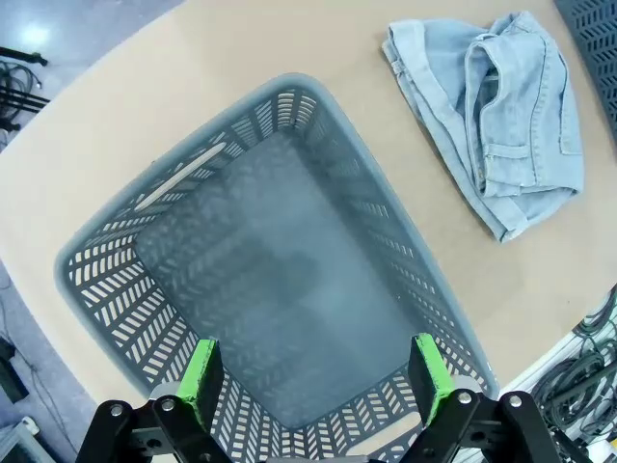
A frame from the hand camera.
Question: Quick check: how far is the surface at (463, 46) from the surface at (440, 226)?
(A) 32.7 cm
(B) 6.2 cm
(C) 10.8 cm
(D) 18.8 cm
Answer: (D) 18.8 cm

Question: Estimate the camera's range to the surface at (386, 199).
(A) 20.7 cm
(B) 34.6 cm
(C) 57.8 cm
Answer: (A) 20.7 cm

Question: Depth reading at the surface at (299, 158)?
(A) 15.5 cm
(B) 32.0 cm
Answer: (B) 32.0 cm

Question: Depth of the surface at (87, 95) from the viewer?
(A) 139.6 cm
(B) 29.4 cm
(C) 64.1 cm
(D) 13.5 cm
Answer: (B) 29.4 cm

